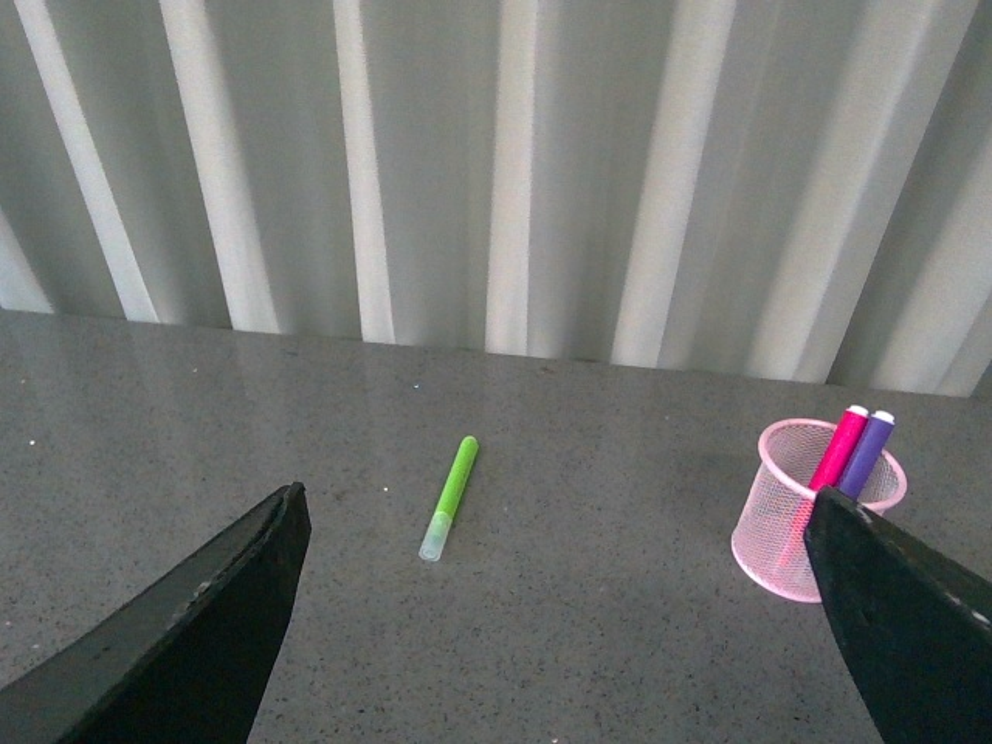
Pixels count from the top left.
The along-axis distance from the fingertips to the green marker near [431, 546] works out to 10 inches.
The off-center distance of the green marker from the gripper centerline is 2 inches to the left.
